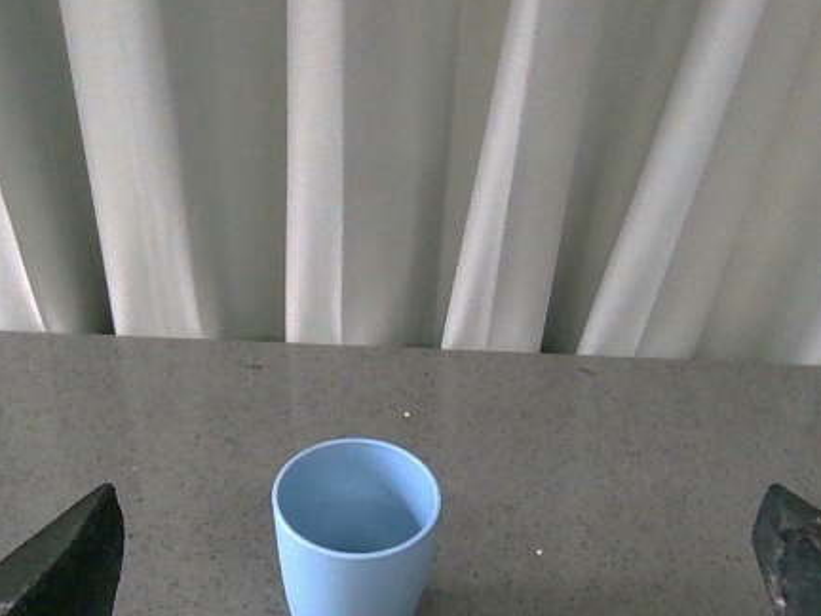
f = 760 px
How far into the scene is the blue cup, counting from the camera? Measure in centimeters. Reply in plain English.
Its depth is about 40.0 cm.
Q: lateral offset of the blue cup from the end effector's fingertips. Measure in centimeters. Reply in plain English.
Should be 1.2 cm left.
